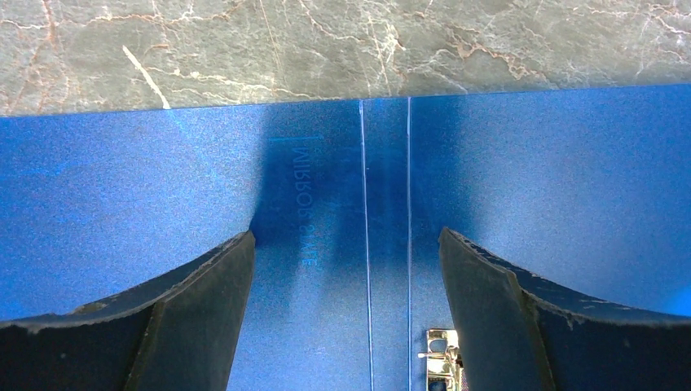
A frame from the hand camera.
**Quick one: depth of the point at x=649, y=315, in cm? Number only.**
6.3

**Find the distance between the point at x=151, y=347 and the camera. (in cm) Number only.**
7.1

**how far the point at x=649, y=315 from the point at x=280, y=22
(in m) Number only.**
0.133

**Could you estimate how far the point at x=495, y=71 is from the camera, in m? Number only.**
0.133

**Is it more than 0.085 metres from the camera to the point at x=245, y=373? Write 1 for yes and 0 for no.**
1

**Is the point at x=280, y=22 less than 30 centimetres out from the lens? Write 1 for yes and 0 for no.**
1

